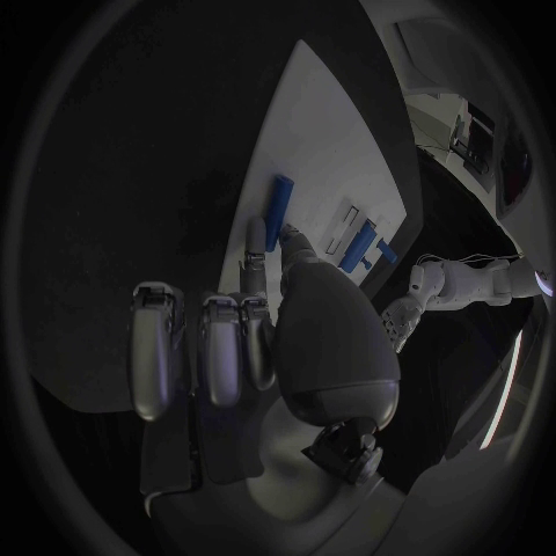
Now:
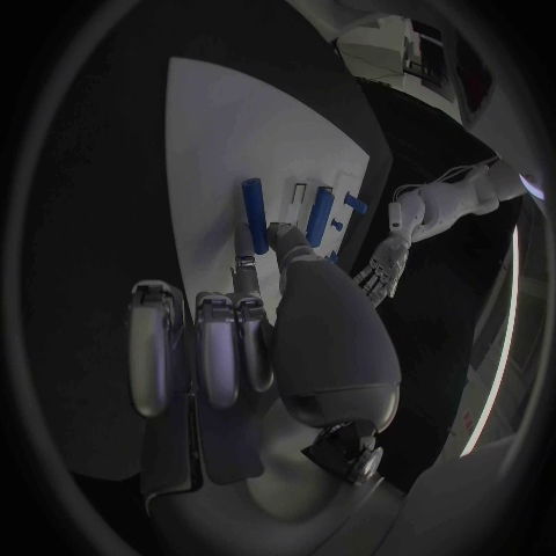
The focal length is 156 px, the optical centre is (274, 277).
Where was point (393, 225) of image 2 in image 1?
[413, 286]
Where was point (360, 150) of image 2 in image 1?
[401, 204]
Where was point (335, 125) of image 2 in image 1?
[390, 172]
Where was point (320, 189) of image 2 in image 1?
[367, 221]
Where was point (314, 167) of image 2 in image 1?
[365, 200]
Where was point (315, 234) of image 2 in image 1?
[350, 261]
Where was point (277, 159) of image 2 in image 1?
[343, 176]
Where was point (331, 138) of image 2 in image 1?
[384, 182]
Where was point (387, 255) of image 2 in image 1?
[400, 313]
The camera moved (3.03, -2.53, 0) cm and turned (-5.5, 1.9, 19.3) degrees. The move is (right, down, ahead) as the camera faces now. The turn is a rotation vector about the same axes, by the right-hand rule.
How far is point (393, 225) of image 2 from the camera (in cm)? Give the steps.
Match in image 1: (413, 286)
Lens distortion: too large to triangulate
Estimated depth ~ 32.9 cm
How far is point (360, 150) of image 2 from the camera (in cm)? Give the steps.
Match in image 1: (401, 204)
Lens distortion: too large to triangulate
Estimated depth ~ 23.7 cm
